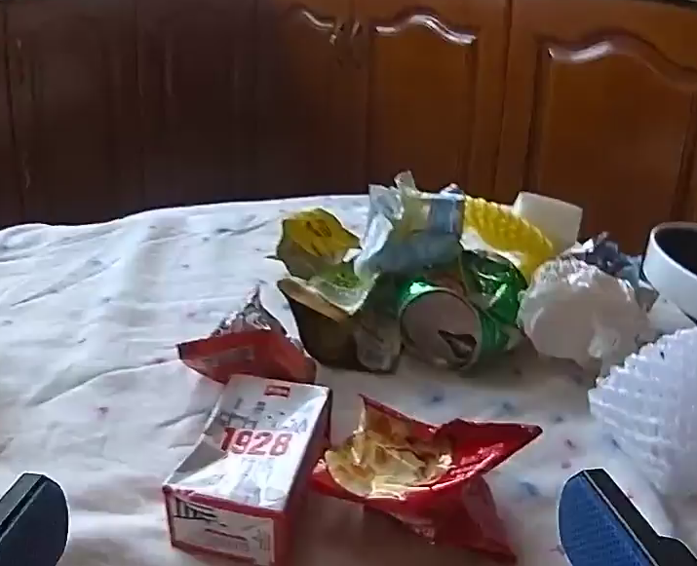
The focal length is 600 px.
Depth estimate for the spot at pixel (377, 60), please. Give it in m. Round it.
around 1.23 m
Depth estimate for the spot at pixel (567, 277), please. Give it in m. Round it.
around 0.30 m
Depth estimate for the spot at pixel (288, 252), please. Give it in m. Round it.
around 0.40 m
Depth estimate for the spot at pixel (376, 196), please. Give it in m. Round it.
around 0.36 m
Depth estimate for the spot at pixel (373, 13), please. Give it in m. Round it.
around 1.19 m
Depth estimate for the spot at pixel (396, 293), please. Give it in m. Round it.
around 0.35 m
